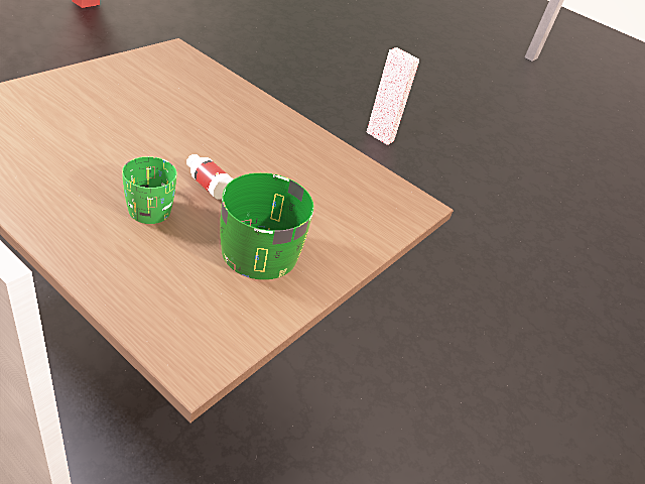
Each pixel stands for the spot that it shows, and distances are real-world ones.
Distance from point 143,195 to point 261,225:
23.5 cm
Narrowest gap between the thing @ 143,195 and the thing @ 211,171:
7.4 cm
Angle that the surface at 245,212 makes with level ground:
84°
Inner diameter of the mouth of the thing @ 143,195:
9.4 cm
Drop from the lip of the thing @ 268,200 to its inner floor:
12.5 cm
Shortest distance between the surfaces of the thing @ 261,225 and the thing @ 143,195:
10.5 cm
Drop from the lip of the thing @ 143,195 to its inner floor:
9.1 cm
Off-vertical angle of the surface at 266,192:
2°
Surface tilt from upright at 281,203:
3°
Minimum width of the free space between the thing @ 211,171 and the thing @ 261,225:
8.8 cm
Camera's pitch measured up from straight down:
49°
